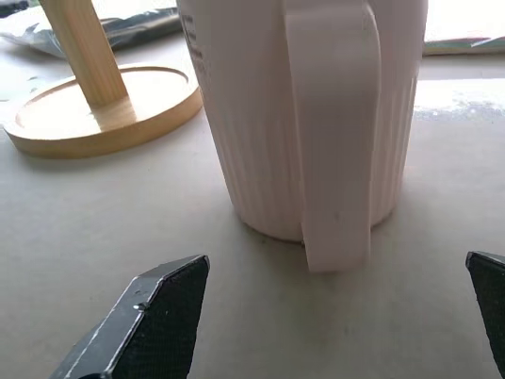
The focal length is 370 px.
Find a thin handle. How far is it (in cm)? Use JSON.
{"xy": [333, 40], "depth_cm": 7.8}
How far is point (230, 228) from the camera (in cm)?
15.3
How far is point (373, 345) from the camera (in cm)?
10.7
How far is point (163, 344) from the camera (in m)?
0.073
